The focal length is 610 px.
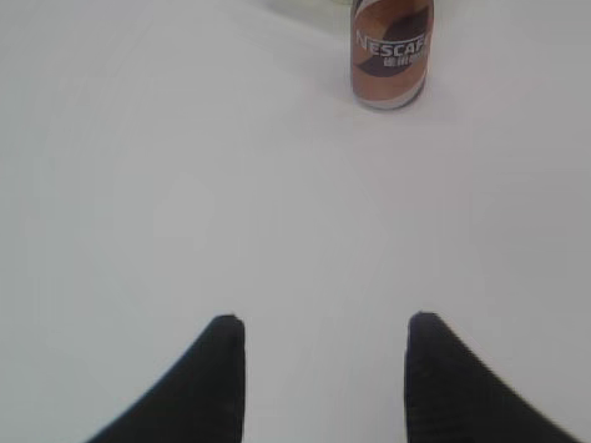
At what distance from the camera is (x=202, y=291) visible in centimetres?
38.9

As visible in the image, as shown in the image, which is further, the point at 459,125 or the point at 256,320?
the point at 459,125

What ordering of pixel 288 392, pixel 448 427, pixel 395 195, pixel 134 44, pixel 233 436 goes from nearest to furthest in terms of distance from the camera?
1. pixel 448 427
2. pixel 233 436
3. pixel 288 392
4. pixel 395 195
5. pixel 134 44

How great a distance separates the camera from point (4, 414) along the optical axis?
356mm

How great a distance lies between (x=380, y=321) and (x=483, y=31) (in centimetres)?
28.2

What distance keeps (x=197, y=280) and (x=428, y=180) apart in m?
0.171

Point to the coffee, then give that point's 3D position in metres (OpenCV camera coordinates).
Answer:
[389,29], at (0.063, -0.128, 0.402)

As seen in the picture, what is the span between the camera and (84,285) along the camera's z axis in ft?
1.304

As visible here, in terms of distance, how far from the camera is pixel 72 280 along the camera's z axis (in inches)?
15.77

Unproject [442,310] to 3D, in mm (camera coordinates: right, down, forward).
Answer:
(88, 53, 370)

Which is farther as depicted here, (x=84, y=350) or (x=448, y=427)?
(x=84, y=350)

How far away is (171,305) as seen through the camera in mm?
386

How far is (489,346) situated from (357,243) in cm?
10.2

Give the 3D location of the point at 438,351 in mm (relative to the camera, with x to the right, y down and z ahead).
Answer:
(23, 21, 101)

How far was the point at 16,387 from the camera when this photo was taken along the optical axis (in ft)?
1.196

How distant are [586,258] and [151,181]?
11.63 inches

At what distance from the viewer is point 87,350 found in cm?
37.3

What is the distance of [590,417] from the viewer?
33.0cm
